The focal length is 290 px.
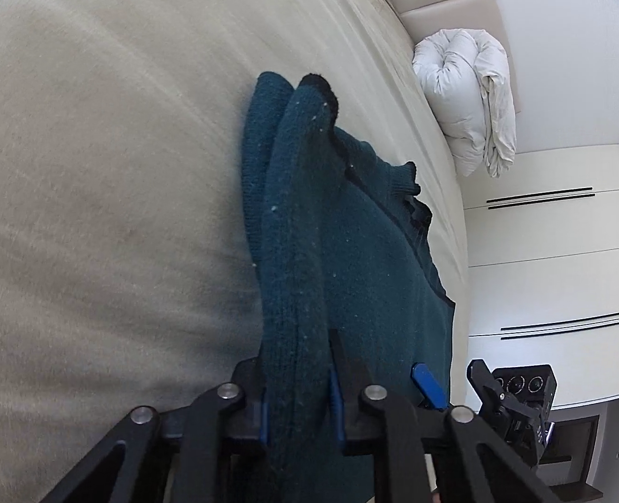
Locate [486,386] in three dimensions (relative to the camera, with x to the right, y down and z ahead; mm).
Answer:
(130, 96, 165)

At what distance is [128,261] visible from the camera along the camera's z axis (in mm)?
66

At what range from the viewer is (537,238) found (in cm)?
160.9

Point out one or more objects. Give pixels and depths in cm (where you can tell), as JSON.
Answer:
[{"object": "dark green sweater", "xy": [347, 266]}, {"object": "bed", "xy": [65, 172], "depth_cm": 5.1}]

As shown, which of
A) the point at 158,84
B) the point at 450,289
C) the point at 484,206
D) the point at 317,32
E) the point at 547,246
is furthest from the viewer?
the point at 484,206

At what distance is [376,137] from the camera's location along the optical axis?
0.277 metres

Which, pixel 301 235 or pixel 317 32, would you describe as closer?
pixel 301 235

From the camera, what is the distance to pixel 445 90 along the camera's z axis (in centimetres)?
93.2

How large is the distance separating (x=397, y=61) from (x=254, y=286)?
2.700 feet

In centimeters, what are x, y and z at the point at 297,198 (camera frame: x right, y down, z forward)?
(-0.4, -2.0, 11.0)

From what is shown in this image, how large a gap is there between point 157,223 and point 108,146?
0.090 ft

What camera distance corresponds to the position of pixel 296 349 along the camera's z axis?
90 millimetres

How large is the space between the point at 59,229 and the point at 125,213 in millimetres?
20

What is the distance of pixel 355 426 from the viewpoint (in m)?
0.066

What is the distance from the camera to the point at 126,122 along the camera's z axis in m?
0.066

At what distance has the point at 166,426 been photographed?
58 millimetres

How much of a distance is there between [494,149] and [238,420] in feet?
4.831
